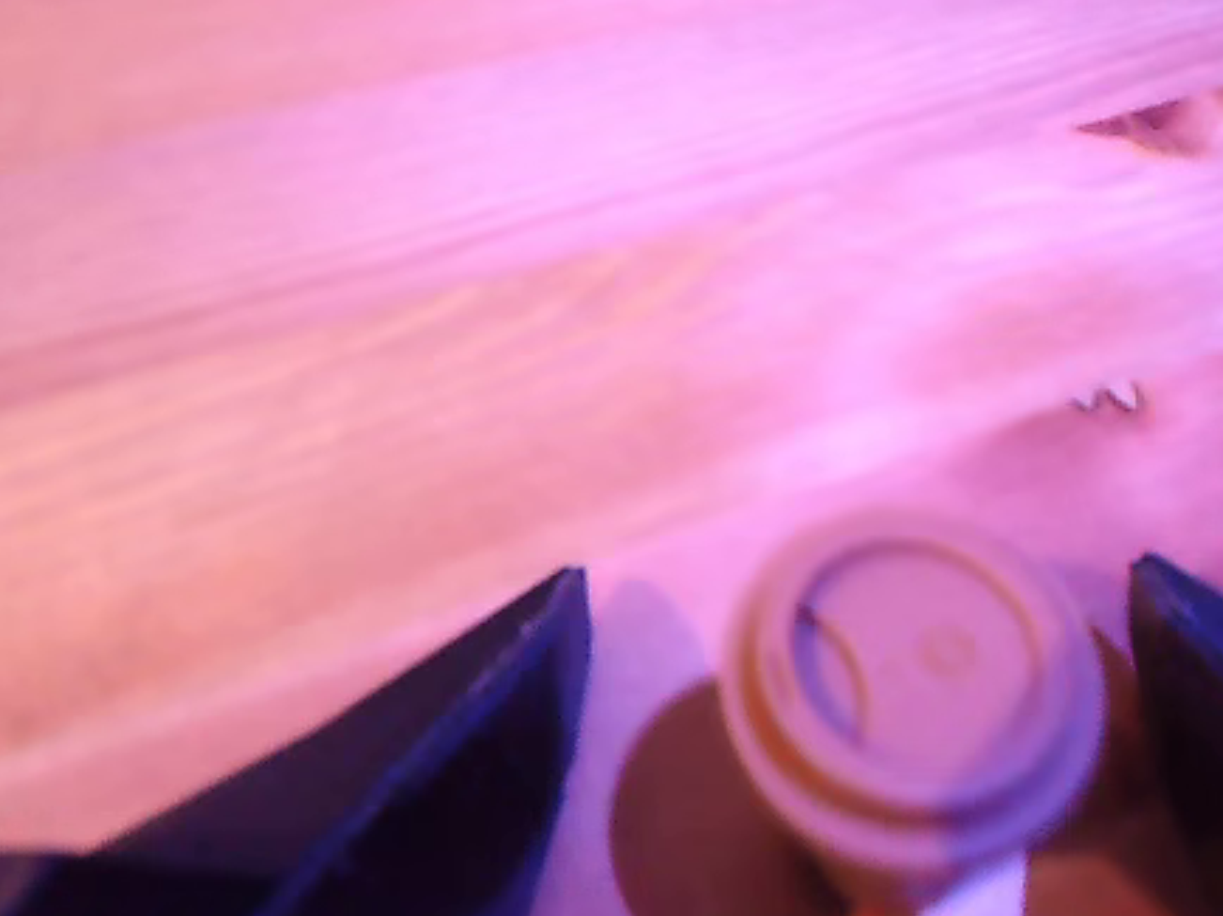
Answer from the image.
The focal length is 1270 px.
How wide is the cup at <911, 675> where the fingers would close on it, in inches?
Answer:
1.2
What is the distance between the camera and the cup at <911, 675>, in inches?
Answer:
4.1
